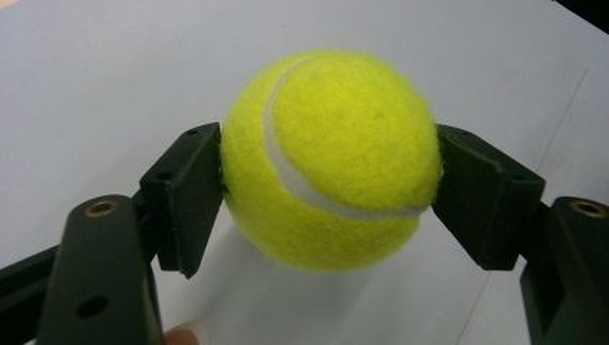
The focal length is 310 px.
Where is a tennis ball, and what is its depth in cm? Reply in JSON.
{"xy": [331, 161], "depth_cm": 8.2}
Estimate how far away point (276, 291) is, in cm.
14.2
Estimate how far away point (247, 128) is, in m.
0.092
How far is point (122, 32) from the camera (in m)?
0.185
